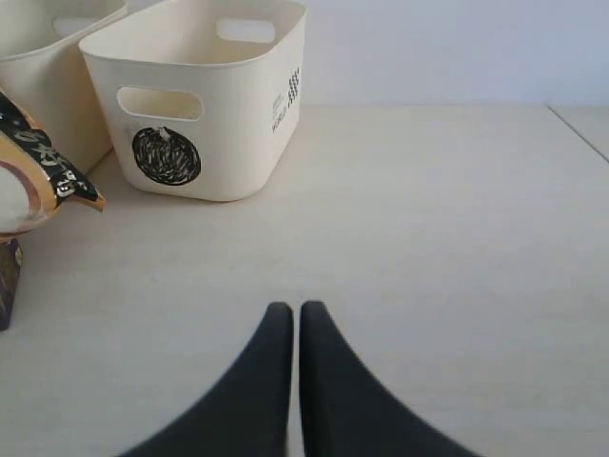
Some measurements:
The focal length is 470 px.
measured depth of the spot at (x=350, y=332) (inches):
13.3
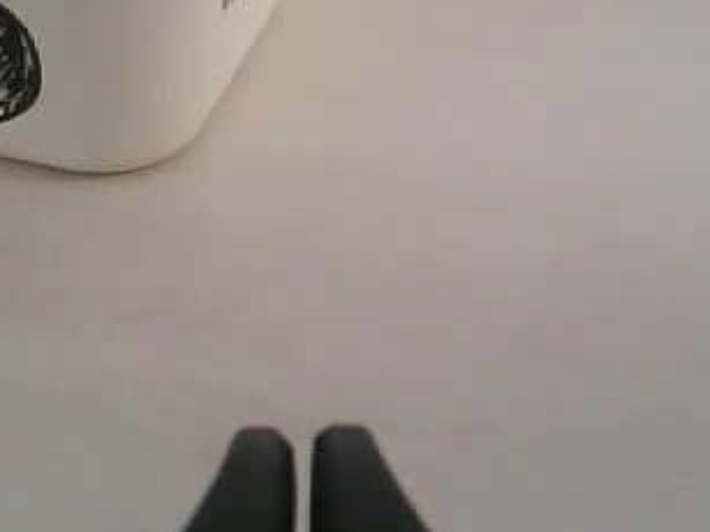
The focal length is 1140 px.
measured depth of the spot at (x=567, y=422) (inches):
14.9
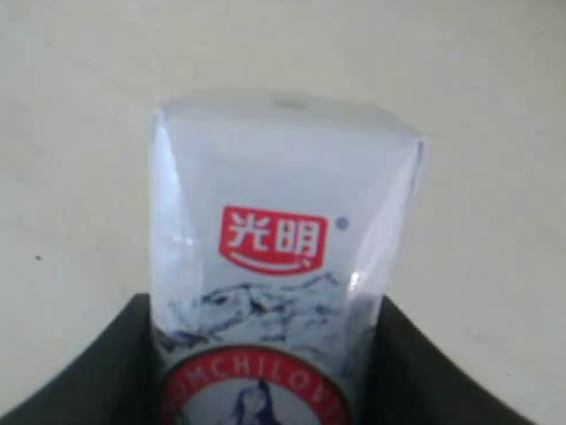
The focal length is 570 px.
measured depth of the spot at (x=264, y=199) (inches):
3.5
